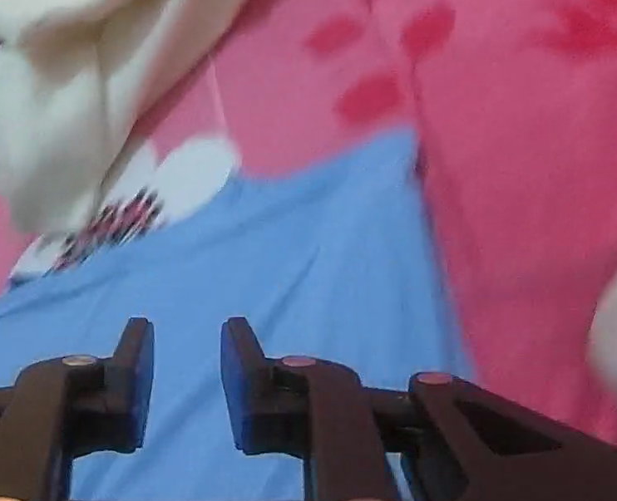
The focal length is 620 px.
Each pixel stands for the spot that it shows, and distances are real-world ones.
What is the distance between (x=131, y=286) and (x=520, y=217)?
250mm

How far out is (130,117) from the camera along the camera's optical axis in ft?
1.525

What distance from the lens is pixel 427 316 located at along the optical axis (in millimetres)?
279

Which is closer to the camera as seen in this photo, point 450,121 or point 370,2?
point 450,121

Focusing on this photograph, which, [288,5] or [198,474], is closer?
[198,474]

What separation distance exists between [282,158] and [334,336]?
0.515ft

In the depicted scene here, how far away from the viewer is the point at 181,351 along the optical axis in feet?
1.147

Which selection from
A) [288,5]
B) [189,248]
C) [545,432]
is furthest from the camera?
[288,5]

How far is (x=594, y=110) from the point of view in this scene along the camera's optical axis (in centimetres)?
30.8

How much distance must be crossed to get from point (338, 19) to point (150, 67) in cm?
15.5

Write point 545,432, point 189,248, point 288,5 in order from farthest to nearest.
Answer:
point 288,5 > point 189,248 > point 545,432

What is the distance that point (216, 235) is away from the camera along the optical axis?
0.381 meters

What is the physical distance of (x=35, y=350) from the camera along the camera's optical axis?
0.424m

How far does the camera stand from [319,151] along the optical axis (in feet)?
1.315

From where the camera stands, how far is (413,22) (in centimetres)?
42.5

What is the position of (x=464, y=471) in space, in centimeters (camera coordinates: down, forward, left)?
(2.7, 7.1, -2.0)

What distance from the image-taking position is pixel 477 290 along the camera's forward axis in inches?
11.56

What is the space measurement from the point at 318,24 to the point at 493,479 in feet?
1.521

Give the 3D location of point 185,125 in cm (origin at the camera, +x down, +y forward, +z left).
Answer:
(-9.8, 47.1, 9.5)

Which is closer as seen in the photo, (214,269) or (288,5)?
(214,269)

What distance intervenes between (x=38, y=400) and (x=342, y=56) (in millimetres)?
406

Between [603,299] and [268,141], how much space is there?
26.0 centimetres

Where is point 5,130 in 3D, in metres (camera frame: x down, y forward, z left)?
(-0.094, 0.434, 0.233)
